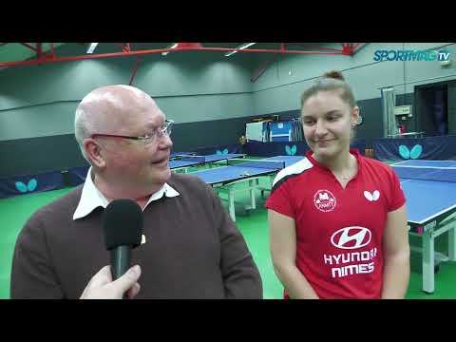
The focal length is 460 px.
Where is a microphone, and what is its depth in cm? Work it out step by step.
Pixel: (122, 233)
Opposite edges: (119, 276), (124, 199)
Span in pixels = √((124 - 119)² + (276 - 199)²) = 77 px
Real span ≈ 14.2 cm
Distance from the camera = focal length × real span / span in pixels = 460 × 14.2 / 77 = 84.8 cm
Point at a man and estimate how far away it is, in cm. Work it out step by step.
Pixel: (164, 203)
Opposite edges: (79, 186), (261, 289)
Span in pixels = √((261 - 79)² + (289 - 186)²) = 209 px
Real span ≈ 45.7 cm
Distance from the camera = focal length × real span / span in pixels = 460 × 45.7 / 209 = 100.6 cm
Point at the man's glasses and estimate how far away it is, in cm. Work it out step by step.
Pixel: (145, 137)
Opposite edges: (91, 138), (171, 129)
Span in pixels = √((171 - 91)² + (138 - 129)²) = 81 px
Real span ≈ 17.9 cm
Distance from the camera = focal length × real span / span in pixels = 460 × 17.9 / 81 = 101.7 cm
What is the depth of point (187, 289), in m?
1.003
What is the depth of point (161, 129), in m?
1.026
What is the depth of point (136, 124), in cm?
98.5
